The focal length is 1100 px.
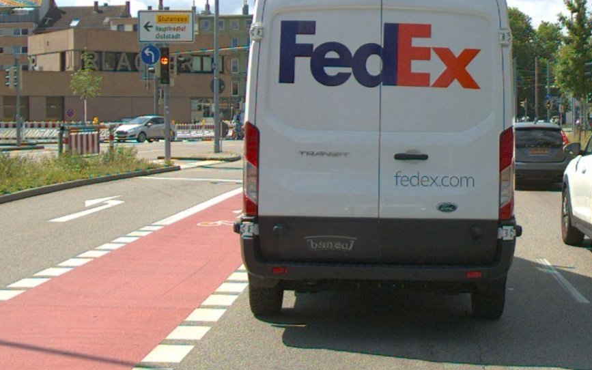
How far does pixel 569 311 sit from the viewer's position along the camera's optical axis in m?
8.83

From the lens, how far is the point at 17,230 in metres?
14.8

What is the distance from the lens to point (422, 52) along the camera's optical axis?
7.57 metres

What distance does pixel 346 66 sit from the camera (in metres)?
7.59

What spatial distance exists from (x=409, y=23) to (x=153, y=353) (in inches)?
107

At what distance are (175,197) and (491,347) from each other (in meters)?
13.8

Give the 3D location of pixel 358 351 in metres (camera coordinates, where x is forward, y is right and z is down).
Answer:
(7.55, 0.43, 1.08)

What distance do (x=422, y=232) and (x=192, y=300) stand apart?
262 cm

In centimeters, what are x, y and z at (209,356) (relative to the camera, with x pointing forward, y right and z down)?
(743, -56, 107)

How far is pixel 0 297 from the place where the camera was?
9.73 meters

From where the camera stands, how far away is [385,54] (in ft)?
24.8

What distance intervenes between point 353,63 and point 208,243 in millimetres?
6268

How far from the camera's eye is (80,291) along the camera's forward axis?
988 centimetres

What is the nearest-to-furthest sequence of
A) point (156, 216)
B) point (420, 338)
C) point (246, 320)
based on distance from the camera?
1. point (420, 338)
2. point (246, 320)
3. point (156, 216)

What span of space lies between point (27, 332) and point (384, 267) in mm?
2571

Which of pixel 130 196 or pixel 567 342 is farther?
pixel 130 196

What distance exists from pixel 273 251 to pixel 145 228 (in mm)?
7711

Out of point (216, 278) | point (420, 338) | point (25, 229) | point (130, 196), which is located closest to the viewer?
point (420, 338)

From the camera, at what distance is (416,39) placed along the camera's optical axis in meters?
7.54

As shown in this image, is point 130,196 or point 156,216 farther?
point 130,196

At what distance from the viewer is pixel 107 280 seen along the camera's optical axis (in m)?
10.5

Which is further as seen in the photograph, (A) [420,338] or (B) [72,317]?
(B) [72,317]

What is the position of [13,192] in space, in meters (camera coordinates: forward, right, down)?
(19.54, -4.82, 0.12)
